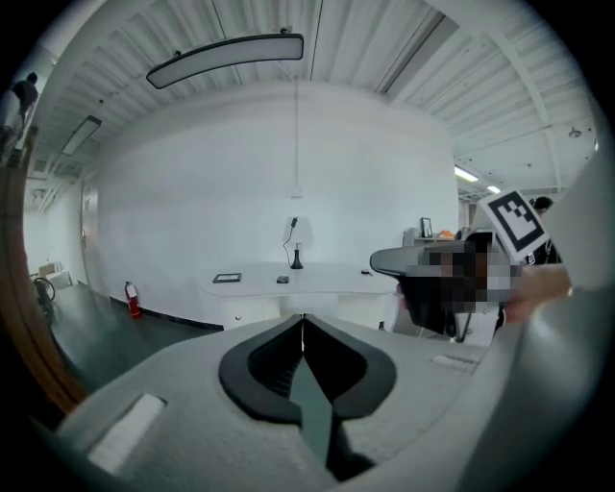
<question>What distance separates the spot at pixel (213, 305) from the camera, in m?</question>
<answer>1.208 metres.</answer>
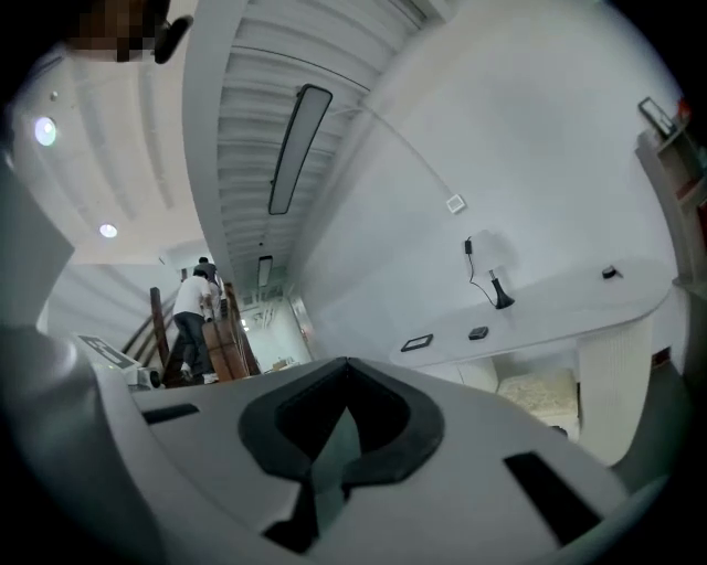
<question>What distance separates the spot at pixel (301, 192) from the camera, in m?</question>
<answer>1.923 metres.</answer>
